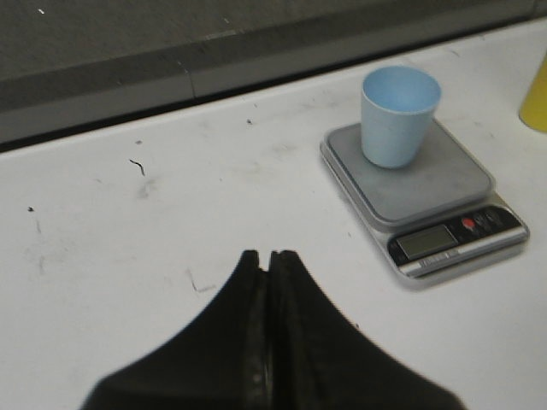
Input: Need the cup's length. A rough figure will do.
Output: 0.10 m
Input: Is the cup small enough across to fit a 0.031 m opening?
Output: no
